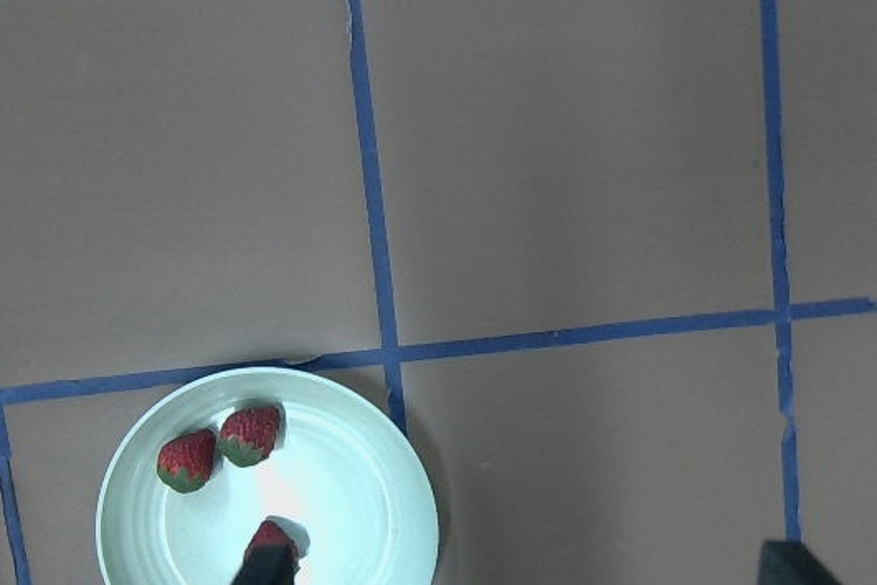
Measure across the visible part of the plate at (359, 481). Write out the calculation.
Physical size ≈ 19.9 cm
Edge pixels: (109, 462), (430, 583)
Apparent size = √((430 - 109)² + (583 - 462)²) = 343 px
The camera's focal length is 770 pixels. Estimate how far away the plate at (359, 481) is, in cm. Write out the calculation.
Distance from the camera = focal length × physical size / apparent size = 770 × 19.9 / 343 = 44.7 cm
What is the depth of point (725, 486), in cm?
48.2
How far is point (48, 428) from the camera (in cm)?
46.6
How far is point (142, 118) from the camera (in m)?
0.447
